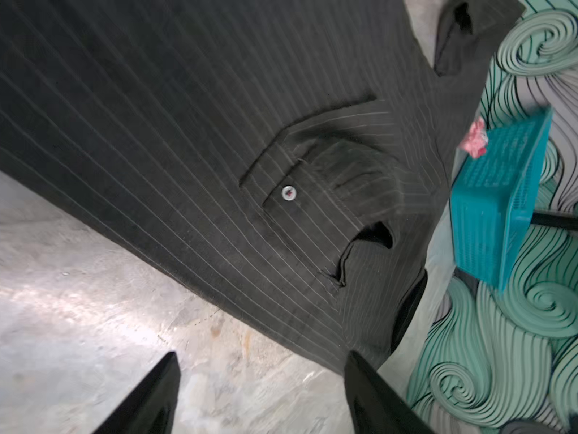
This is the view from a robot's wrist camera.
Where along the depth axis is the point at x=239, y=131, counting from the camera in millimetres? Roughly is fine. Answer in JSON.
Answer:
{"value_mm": 186}
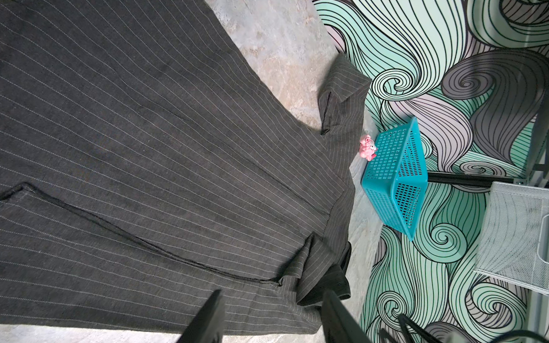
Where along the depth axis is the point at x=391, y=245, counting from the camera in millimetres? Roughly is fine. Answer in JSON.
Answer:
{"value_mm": 843}
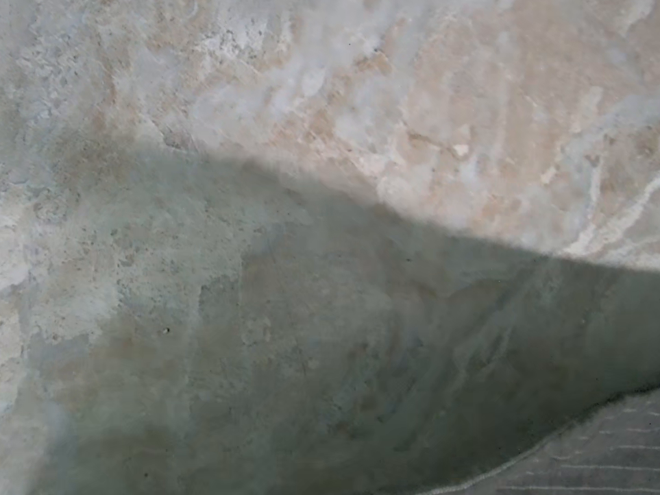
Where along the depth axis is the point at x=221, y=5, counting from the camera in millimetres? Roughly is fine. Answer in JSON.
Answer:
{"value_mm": 197}
